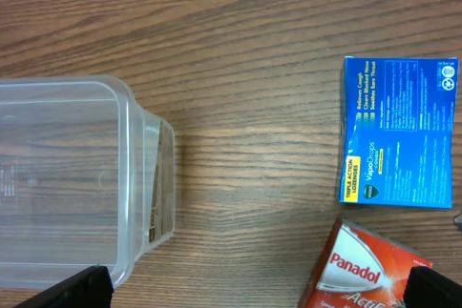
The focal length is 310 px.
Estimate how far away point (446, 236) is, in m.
0.250
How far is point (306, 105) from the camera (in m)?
0.269
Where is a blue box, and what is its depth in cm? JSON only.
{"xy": [400, 90], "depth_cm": 23.0}
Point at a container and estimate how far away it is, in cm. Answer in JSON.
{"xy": [62, 151], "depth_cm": 30.3}
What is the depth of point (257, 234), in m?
0.273
